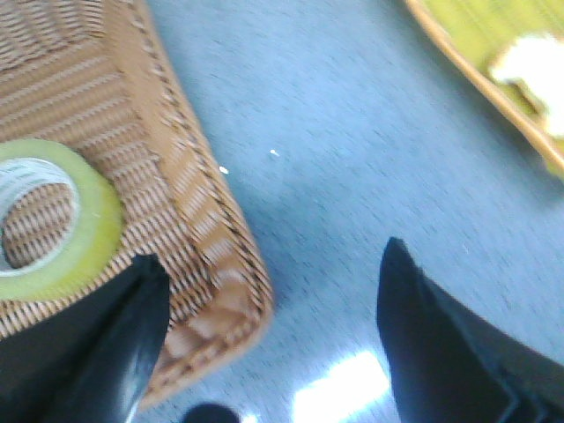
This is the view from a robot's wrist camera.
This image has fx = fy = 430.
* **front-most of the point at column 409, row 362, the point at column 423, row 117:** The point at column 409, row 362
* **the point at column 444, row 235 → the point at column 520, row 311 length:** 79 mm
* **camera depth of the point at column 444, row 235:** 355 mm
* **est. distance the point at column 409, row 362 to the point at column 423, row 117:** 323 mm
